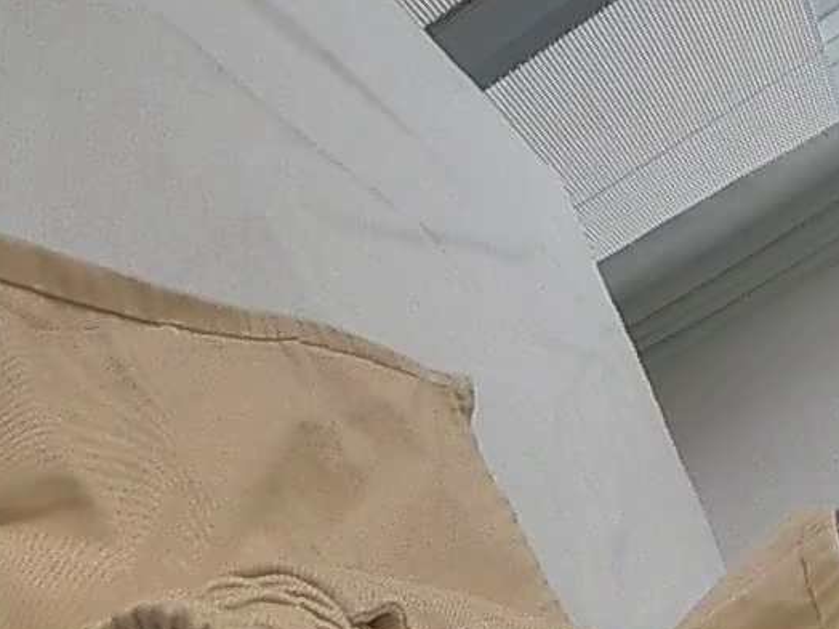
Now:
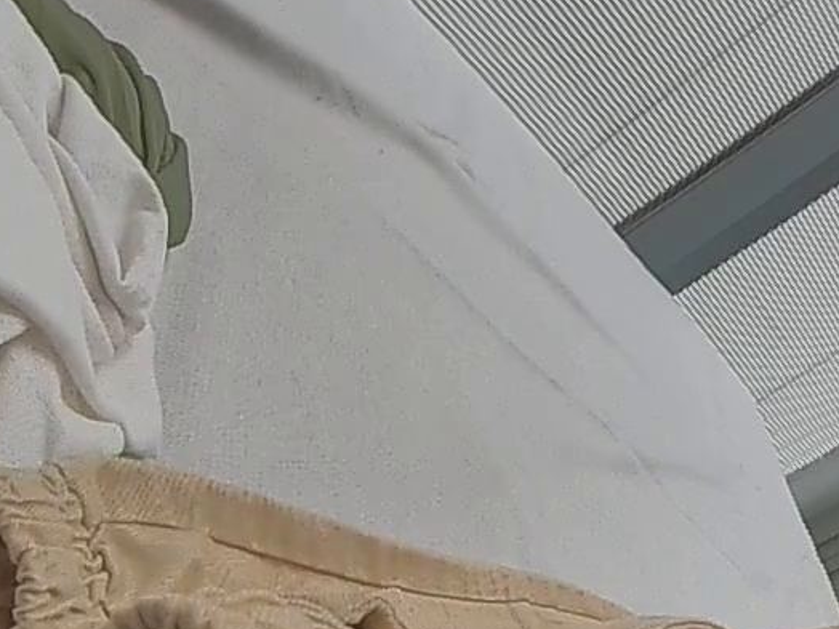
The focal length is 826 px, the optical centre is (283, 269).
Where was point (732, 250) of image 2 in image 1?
[550, 39]
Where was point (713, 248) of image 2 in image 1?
[531, 37]
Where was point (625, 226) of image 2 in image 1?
[442, 19]
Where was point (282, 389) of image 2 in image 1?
[63, 165]
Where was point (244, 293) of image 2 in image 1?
[26, 87]
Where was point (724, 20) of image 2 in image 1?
out of view
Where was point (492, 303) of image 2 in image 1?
[276, 92]
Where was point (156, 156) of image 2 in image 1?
out of view
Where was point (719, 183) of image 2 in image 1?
out of view
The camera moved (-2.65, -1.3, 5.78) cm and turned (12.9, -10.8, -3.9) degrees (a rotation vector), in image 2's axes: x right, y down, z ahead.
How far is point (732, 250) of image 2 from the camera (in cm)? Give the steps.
Match in image 1: (550, 39)
Lens distortion: too large to triangulate
Estimated depth ~ 130.9 cm
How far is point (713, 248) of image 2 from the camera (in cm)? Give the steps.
Match in image 1: (531, 37)
Lens distortion: too large to triangulate
Estimated depth ~ 130.4 cm
